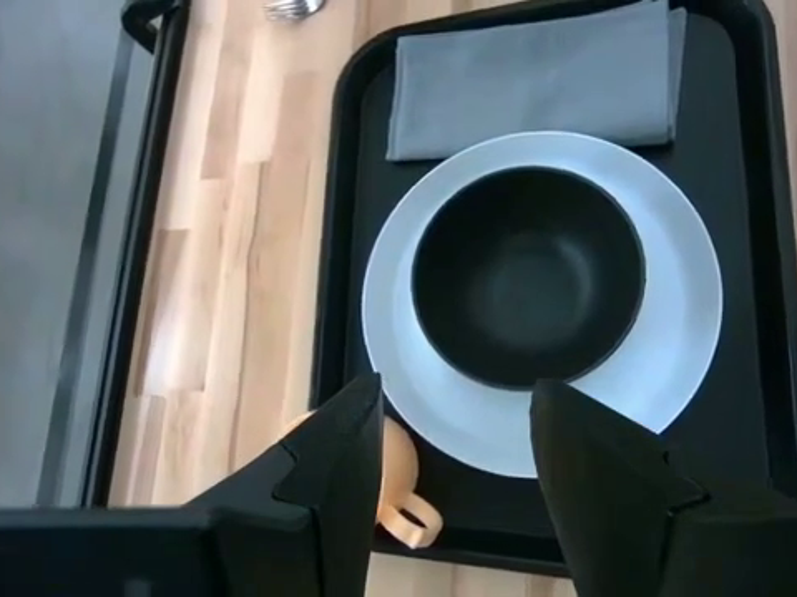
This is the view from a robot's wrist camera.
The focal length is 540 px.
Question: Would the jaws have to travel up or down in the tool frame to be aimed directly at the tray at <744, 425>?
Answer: Down.

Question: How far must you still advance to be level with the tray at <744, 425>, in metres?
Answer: About 0.235 m.

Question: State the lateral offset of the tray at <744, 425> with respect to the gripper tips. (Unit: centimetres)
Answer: Right: 23.1 cm.

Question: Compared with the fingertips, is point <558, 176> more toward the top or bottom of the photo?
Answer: Top.

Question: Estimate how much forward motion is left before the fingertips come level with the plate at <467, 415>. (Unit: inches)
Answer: About 11.0 in.

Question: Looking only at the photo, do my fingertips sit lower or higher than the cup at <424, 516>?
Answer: Higher.

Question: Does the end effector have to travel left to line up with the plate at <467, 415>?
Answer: Nope.

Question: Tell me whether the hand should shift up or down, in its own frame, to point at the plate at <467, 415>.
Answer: Down.

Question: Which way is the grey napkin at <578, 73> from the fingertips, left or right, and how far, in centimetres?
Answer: Right: 13.4 cm.

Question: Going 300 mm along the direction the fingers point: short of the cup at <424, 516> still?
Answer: Nope.

